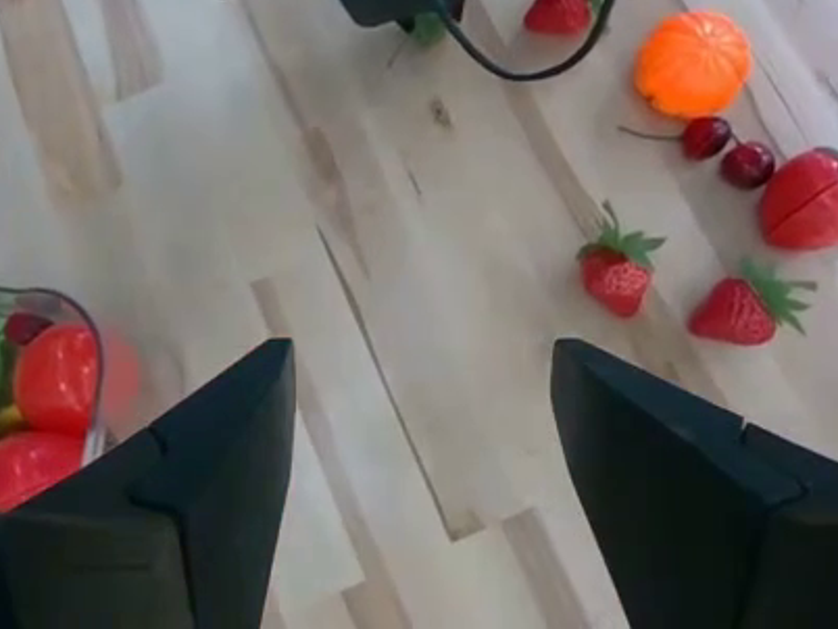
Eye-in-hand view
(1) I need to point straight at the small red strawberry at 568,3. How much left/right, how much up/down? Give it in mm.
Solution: 86 mm to the right, 52 mm up
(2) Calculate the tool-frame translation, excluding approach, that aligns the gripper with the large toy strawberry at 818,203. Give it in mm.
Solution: 186 mm to the right, 30 mm down
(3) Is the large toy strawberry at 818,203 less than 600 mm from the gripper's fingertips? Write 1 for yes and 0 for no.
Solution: 1
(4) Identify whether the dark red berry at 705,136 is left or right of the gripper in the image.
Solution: right
